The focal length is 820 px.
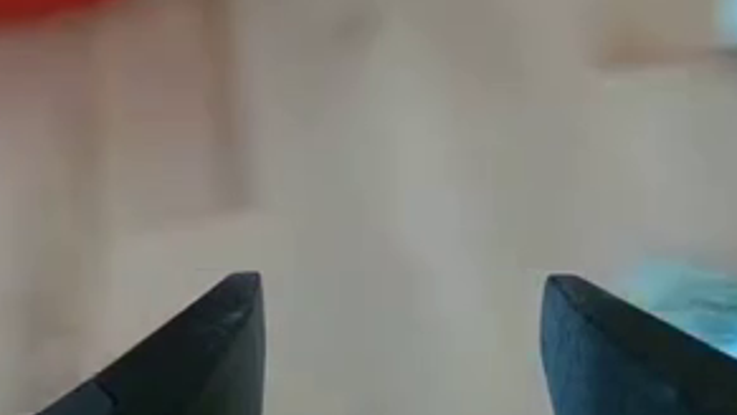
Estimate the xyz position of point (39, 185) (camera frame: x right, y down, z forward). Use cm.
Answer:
(-8.7, -0.6, 21.4)

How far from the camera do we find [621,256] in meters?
0.184

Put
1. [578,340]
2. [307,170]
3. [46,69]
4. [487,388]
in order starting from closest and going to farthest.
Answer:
[578,340] < [487,388] < [307,170] < [46,69]

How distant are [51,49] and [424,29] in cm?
10.6

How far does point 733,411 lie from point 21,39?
218 mm

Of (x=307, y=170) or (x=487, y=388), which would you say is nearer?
(x=487, y=388)

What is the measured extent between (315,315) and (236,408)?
104 mm

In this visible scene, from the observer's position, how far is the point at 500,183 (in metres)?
0.194

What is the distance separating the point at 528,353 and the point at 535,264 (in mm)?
20

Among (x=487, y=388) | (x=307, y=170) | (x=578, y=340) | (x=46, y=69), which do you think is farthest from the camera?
(x=46, y=69)

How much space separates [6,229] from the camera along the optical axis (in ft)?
0.691

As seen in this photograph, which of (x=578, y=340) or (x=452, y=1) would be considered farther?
(x=452, y=1)

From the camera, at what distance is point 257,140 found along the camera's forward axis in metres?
0.208

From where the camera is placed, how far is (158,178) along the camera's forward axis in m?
0.209

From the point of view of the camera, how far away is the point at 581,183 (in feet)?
0.626

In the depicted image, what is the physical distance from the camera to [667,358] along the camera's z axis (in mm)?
82

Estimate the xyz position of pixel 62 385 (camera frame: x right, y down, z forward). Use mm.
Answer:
(-73, 42, 193)

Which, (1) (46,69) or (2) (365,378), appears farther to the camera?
(1) (46,69)

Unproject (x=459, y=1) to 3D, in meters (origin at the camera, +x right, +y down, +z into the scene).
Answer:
(0.024, -0.054, 0.213)

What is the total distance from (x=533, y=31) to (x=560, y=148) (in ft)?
0.107

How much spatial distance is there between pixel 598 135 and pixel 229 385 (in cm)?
13.5

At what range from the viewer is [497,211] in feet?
0.629

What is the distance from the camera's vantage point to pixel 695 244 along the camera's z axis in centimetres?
18.2
